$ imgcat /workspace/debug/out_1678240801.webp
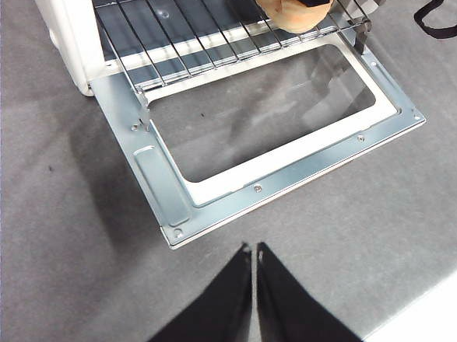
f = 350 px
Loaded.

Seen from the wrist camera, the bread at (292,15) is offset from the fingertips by 3.4 centimetres to the right.
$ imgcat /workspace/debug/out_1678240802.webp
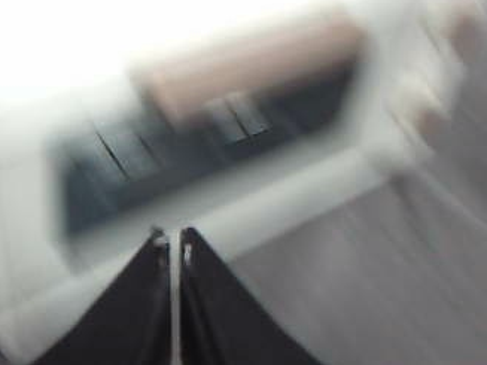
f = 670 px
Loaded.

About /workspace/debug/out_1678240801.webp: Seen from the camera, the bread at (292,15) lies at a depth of 31.9 centimetres.
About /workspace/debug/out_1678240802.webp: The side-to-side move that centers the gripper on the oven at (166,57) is 0.5 centimetres to the left.
